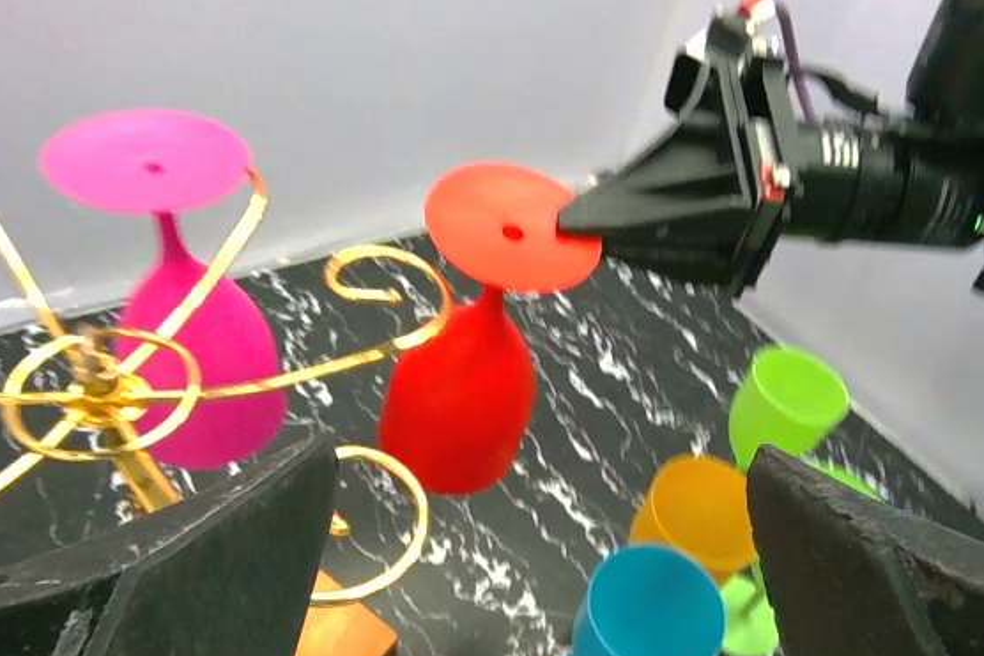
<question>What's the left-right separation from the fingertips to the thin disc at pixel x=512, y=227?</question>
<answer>1.4 cm to the left</answer>
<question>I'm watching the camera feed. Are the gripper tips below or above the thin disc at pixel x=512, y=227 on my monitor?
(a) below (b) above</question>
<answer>(a) below</answer>
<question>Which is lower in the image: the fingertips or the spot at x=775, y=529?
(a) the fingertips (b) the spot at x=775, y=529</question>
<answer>(b) the spot at x=775, y=529</answer>
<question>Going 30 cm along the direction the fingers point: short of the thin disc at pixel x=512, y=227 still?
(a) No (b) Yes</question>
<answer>(a) No</answer>
